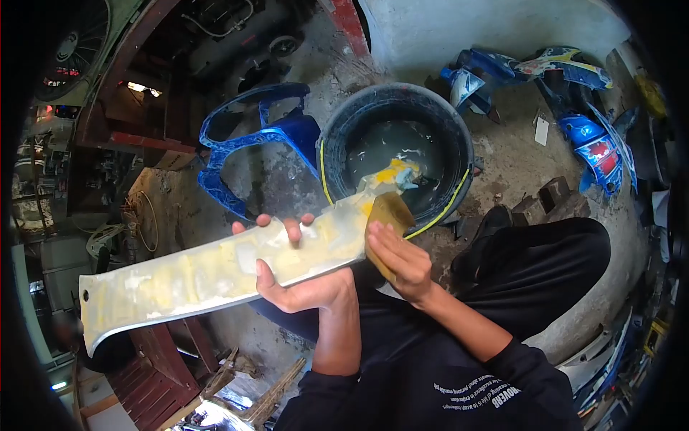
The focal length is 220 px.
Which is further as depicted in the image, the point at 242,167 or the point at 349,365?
the point at 242,167

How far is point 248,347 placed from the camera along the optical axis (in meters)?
0.921

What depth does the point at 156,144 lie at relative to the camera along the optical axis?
53.0 centimetres

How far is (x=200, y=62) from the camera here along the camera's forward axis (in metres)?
0.564

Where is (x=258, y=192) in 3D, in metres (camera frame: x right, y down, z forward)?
(-0.358, -0.120, 0.826)

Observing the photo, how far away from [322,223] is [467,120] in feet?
2.001

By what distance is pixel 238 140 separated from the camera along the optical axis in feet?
1.573

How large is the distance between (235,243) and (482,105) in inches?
30.23

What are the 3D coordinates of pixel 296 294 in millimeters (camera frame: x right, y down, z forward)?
(-53, 73, 212)

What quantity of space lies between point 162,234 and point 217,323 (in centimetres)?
71.2

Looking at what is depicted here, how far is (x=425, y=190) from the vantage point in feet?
1.839

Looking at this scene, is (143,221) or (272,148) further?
(143,221)

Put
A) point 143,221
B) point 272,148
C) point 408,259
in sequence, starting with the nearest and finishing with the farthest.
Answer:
point 408,259, point 272,148, point 143,221

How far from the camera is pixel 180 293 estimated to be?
0.175 m

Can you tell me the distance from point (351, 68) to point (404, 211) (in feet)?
2.133

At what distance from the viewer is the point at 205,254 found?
0.215 m

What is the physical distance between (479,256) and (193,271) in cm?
63.4

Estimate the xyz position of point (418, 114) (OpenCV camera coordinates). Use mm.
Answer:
(183, -285, 512)

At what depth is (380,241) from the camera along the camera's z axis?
0.286 m

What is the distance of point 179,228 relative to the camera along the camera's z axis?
3.284 feet

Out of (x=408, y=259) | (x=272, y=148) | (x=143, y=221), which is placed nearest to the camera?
(x=408, y=259)

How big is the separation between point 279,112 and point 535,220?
0.970m
